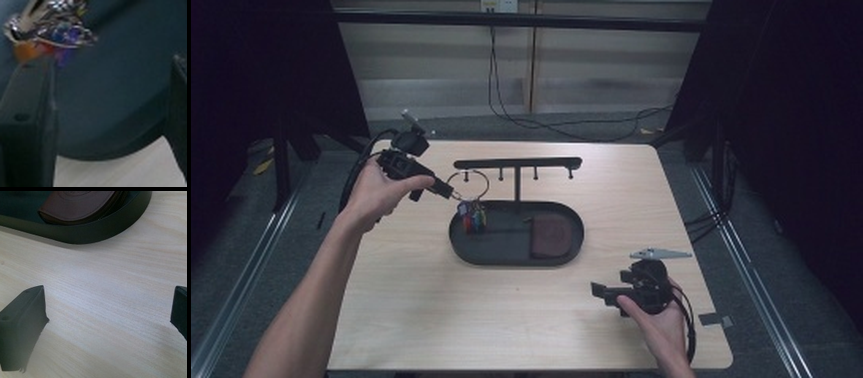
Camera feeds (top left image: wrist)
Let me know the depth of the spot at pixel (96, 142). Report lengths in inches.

11.2 in

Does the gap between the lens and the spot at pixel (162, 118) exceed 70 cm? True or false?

false

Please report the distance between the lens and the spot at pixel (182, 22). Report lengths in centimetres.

31.2 cm

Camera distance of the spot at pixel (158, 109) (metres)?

0.300 m

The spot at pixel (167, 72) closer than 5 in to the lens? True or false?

false

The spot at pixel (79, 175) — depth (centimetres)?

27.7 cm

